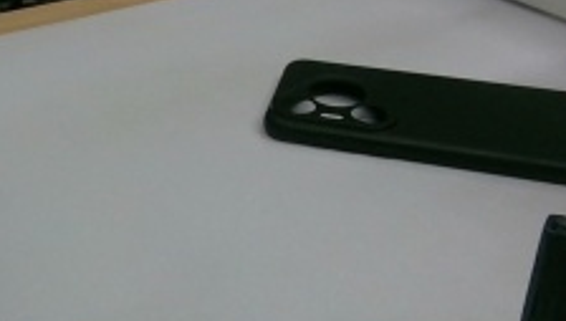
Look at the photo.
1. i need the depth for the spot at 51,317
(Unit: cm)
Roughly 18.2 cm from the viewpoint.
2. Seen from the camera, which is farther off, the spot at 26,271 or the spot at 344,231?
I think the spot at 344,231.
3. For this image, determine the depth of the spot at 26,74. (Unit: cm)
Close to 32.7 cm.
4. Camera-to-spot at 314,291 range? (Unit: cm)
Estimated at 20.3 cm.
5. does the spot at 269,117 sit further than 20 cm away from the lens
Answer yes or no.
yes
